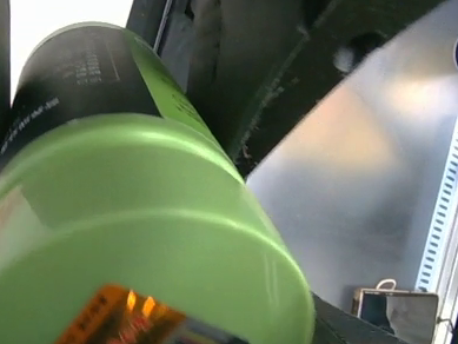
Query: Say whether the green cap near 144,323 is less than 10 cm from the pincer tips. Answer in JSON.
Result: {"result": true}
